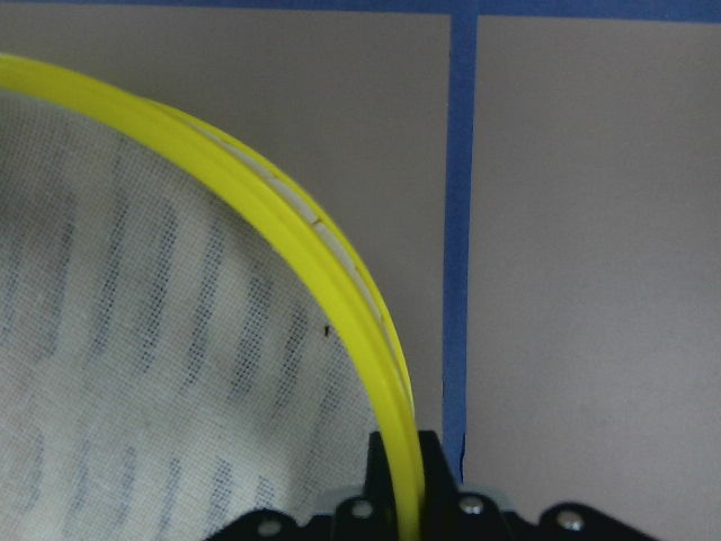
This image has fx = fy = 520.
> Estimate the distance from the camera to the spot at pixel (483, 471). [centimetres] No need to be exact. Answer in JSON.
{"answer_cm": 22}
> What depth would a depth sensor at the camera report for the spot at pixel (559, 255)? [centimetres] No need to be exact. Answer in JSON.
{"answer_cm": 21}
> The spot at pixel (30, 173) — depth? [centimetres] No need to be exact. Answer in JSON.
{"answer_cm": 14}
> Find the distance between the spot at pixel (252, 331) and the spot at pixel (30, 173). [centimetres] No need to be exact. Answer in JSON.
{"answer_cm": 8}
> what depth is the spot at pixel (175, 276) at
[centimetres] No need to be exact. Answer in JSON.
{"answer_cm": 15}
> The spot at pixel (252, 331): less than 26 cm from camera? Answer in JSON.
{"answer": true}
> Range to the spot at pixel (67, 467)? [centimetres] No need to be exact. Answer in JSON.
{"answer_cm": 16}
